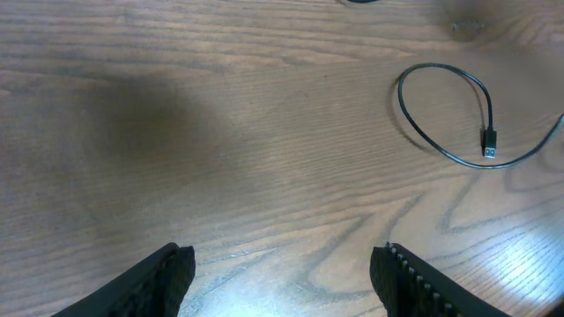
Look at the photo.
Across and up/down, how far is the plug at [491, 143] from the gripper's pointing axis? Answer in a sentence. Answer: It's 28.7 cm to the right and 8.3 cm down.
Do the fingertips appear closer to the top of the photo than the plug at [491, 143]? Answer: No.
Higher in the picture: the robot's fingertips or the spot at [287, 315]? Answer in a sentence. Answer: In the picture, the robot's fingertips appear higher than the spot at [287, 315].
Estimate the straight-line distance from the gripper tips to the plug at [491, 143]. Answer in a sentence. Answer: The gap is 41.9 cm.
